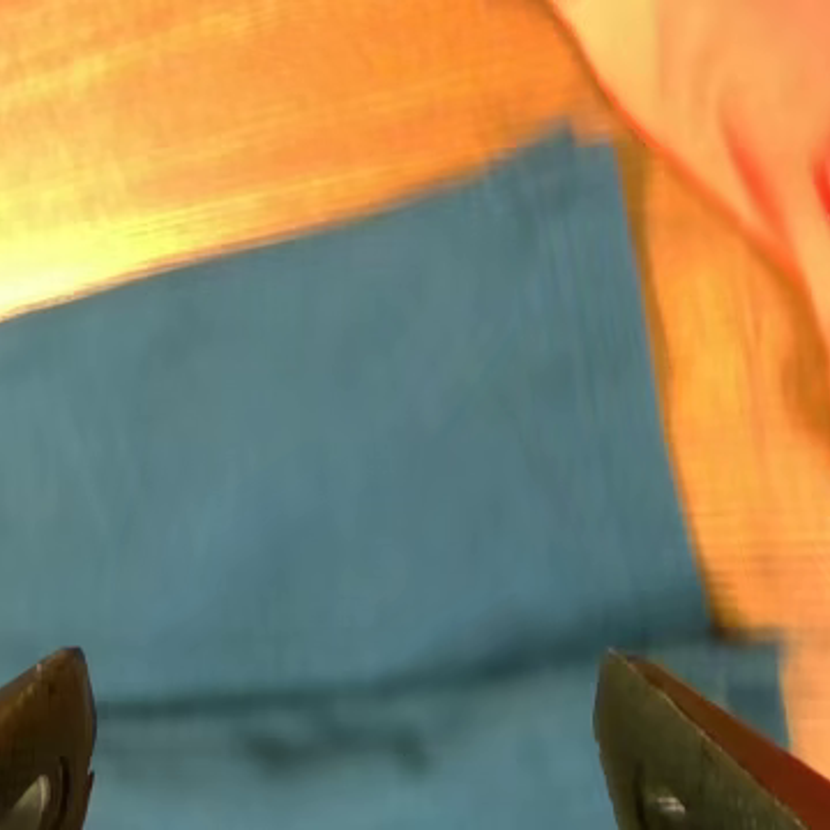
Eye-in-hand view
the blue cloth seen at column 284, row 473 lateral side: left
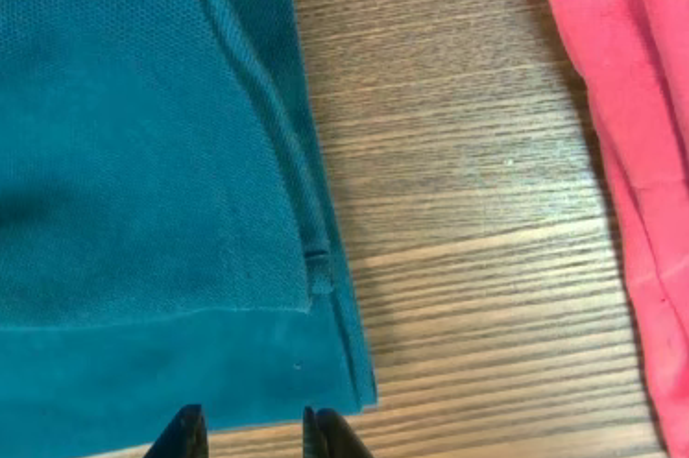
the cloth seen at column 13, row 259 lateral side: left
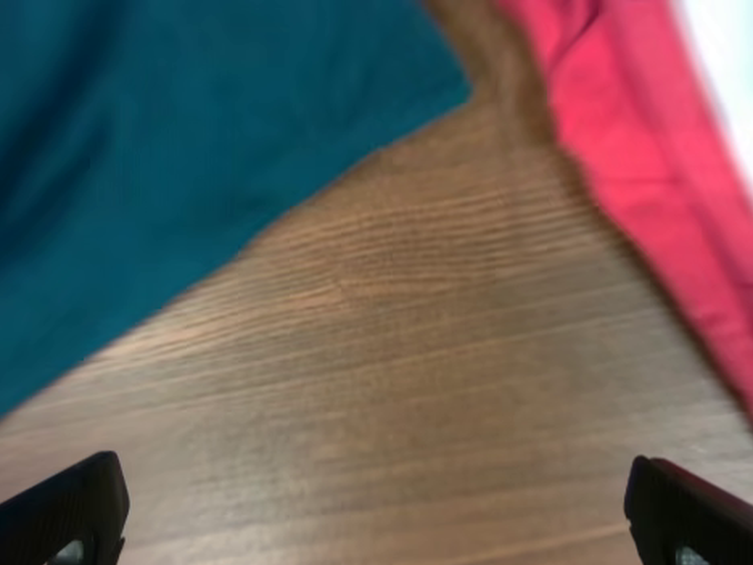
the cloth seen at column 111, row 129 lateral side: left
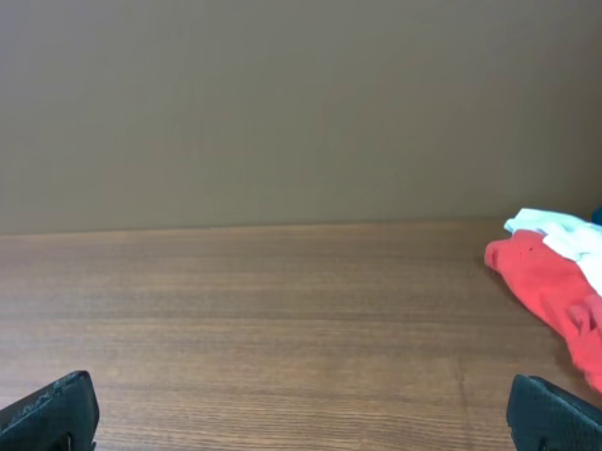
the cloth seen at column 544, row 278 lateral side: right
